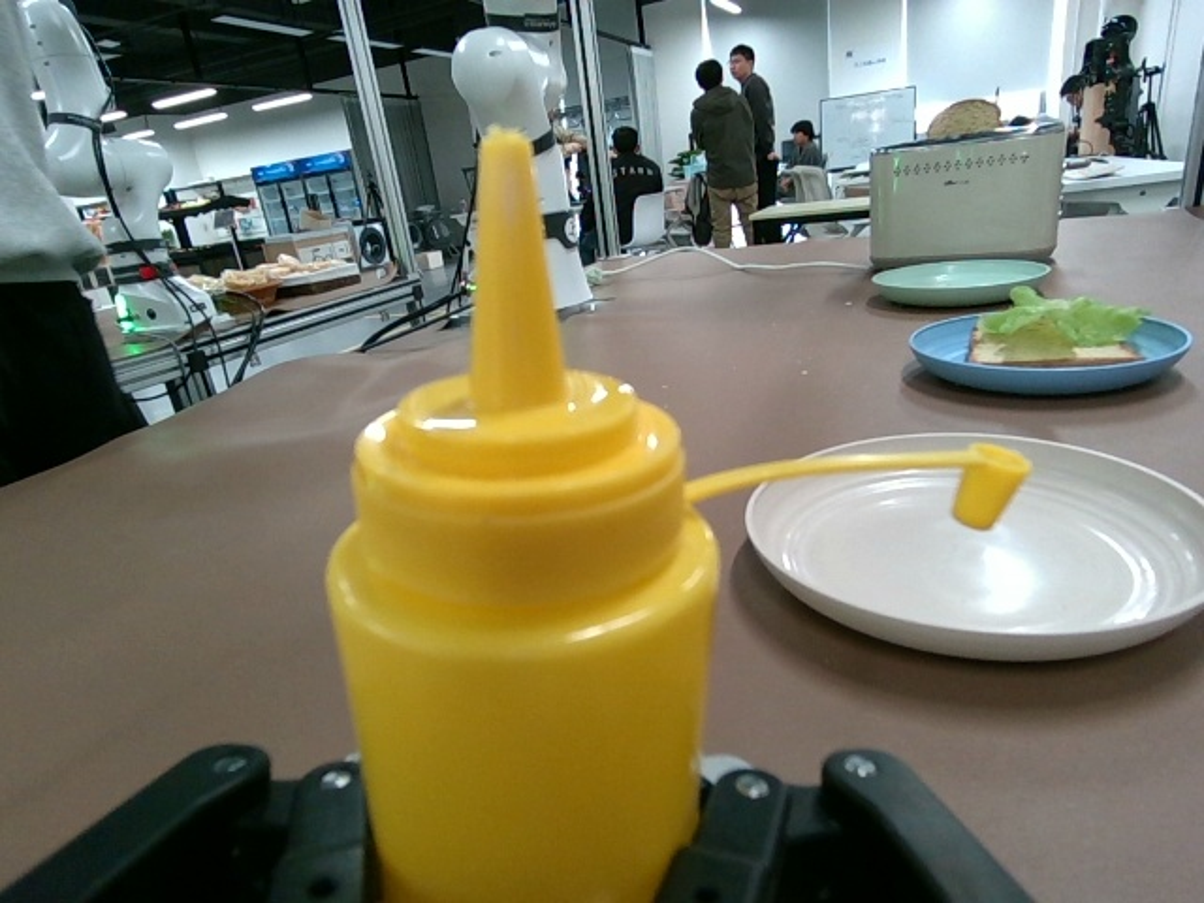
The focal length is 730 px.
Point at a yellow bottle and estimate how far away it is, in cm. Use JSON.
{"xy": [523, 572], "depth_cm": 7.8}
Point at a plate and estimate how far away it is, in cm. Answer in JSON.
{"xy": [1088, 569], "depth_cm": 31.2}
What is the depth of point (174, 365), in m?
1.443
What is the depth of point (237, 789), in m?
0.098
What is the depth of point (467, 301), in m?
1.136
